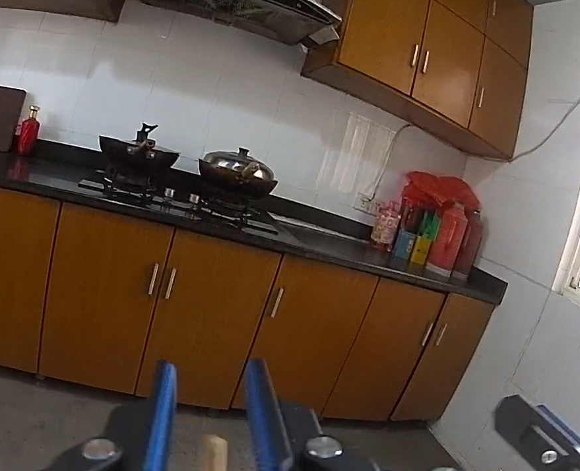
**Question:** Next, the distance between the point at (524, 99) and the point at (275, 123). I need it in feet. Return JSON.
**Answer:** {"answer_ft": 4.6}

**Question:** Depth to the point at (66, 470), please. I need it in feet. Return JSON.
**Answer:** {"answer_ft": 0.2}

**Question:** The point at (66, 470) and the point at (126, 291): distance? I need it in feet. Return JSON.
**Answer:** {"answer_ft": 4.3}

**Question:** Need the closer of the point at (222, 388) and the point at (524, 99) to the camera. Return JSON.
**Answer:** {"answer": "point at (222, 388)"}

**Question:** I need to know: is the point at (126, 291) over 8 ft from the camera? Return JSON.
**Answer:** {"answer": false}

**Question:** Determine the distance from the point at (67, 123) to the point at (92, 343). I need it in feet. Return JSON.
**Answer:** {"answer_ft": 3.3}

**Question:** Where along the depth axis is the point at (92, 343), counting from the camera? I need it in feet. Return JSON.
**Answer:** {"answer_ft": 4.1}

